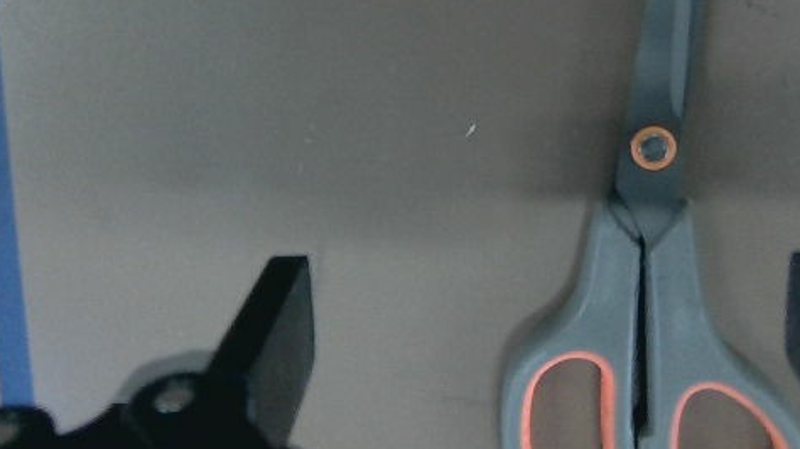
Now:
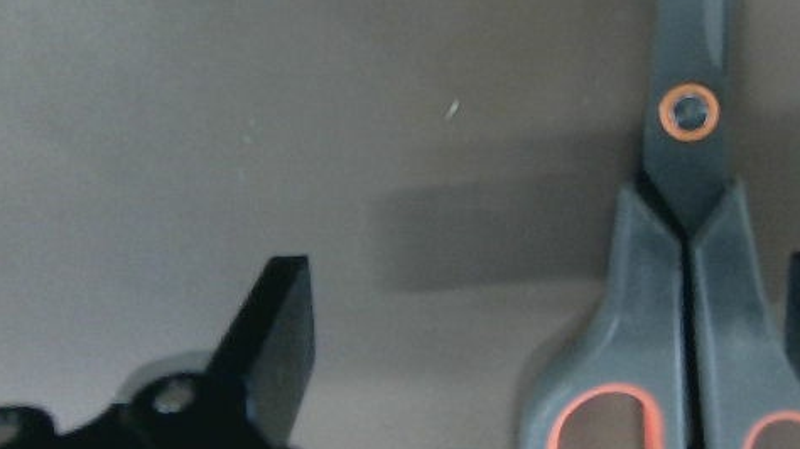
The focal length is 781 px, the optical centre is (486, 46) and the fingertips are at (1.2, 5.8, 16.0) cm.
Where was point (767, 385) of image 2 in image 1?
[698, 361]
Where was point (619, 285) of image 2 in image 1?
[589, 276]
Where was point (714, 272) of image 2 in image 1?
[664, 271]
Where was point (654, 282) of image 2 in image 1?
[616, 275]
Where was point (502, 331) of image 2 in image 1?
[493, 307]
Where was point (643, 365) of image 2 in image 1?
[604, 338]
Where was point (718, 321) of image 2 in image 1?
[664, 309]
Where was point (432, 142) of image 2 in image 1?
[452, 156]
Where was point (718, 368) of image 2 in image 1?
[661, 345]
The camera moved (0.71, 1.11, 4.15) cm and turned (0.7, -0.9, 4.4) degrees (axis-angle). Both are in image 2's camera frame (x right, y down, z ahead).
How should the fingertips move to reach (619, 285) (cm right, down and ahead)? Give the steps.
Match in image 1: (589, 276)
Lens distortion: small
Corrected for the turn = (589, 276) rotated by (-0.7, 0.9, -4.4) degrees = (620, 278)
Parallax in y = 278 - 285 = -7 px, too small to triangulate
Estimated depth ≈ 14.6 cm
Right of the camera = (x - centre x) · depth / focal length = (619 - 486) · 14.6 / 781 = 2.5 cm
Down from the camera = (y - centre y) · depth / focal length = (285 - 46) · 14.6 / 781 = 4.5 cm
Offset = (right, down, depth) - fingertips = (2.5, 4.5, 14.6) - (1.2, 5.8, 16.0) = (1.3, -1.3, -1.4) cm
Between the fingers? maybe
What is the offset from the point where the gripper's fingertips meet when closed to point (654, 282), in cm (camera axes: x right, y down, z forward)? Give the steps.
Match in image 1: (616, 275)
Lens distortion: small
Corrected for the turn = (616, 275) rotated by (-0.7, 0.9, -4.4) degrees = (647, 275)
Parallax in x = 647 - 654 = -7 px, too small to triangulate
Estimated depth ≈ 14.5 cm
Right of the camera = (x - centre x) · depth / focal length = (654 - 486) · 14.5 / 781 = 3.1 cm
Down from the camera = (y - centre y) · depth / focal length = (282 - 46) · 14.5 / 781 = 4.4 cm
Offset = (right, down, depth) - fingertips = (3.1, 4.4, 14.5) - (1.2, 5.8, 16.0) = (1.9, -1.4, -1.5) cm
Between the fingers? maybe
